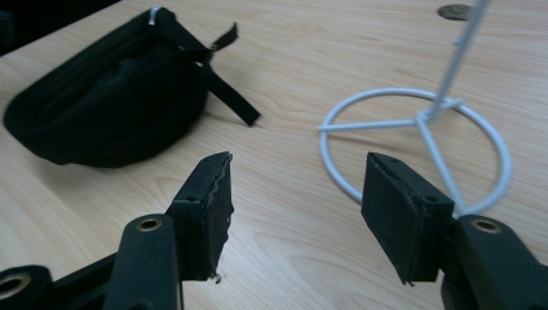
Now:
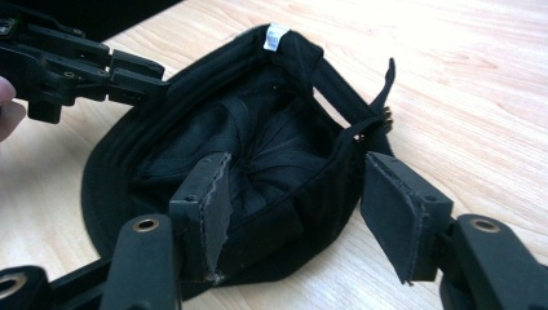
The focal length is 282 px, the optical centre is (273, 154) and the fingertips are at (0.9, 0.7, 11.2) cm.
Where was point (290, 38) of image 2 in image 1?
[161, 13]
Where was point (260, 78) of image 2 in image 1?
[155, 49]
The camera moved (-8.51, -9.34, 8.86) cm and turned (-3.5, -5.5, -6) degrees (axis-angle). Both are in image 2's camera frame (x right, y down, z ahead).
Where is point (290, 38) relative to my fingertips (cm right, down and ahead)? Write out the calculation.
In image 1: (161, 13)
Lens distortion: small
Corrected for the turn = (161, 13) rotated by (3.5, 5.5, 6) degrees = (204, -14)
Parallax in x = 204 - 290 = -86 px
Pixels from centre = 204 - 273 = -69 px
Depth = (focal length · move right - pixels from centre · move ahead) / parallax = (282 · (-8.51) - (-69) · 8.86) / (-86) = (-2399.82 - (-611.34)) / (-86) = -1788.48 / (-86) = 20.8 cm
Right of the camera ≈ 1.2 cm
Down from the camera ≈ -8.7 cm
From the fingertips = (right, down, depth) - fingertips = (1.2, -8.7, 20.8) - (0.9, 0.7, 11.2) = (0.3, -9.4, 9.6) cm
Would the fingertips close on that exact spot? no
